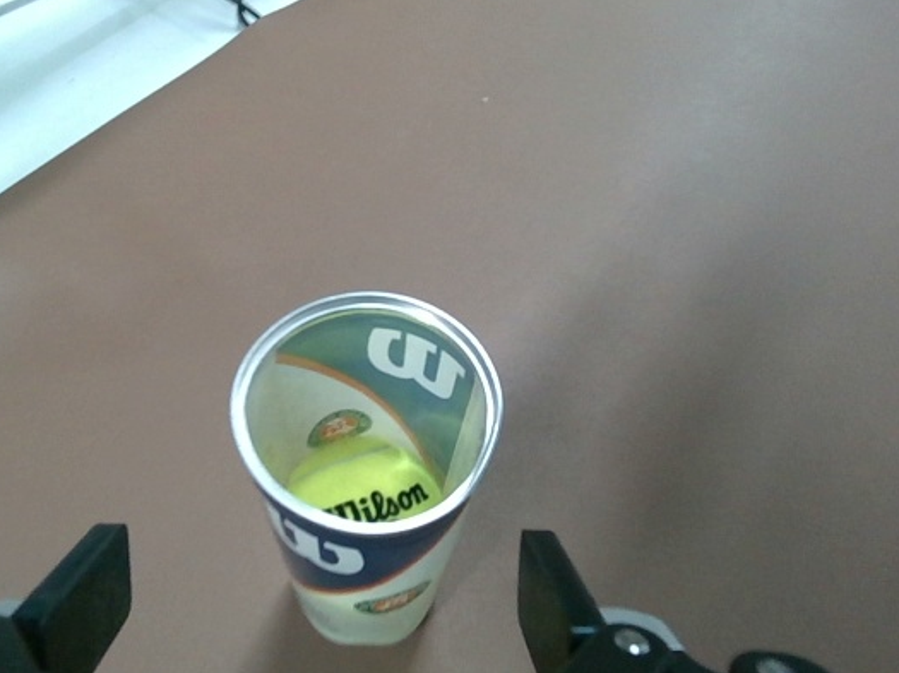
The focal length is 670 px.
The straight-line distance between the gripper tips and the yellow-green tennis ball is 101 millimeters.
